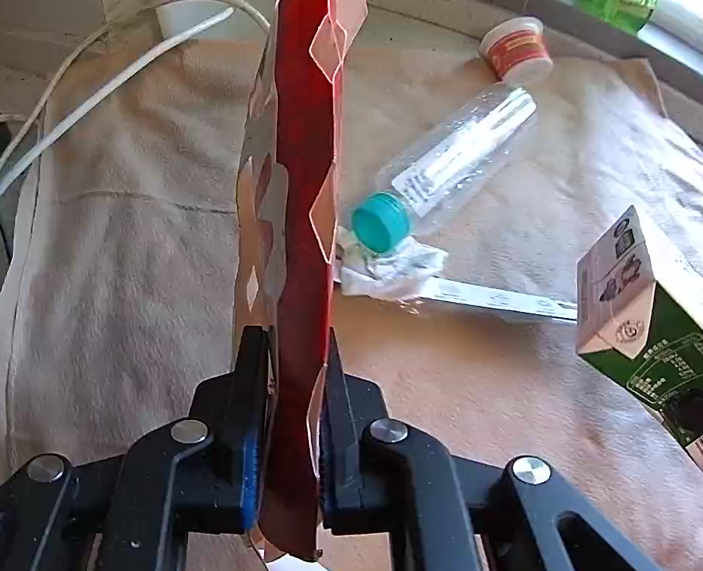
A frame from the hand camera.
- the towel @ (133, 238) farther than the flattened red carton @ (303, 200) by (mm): 172
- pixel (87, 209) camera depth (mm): 263
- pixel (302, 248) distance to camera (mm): 88
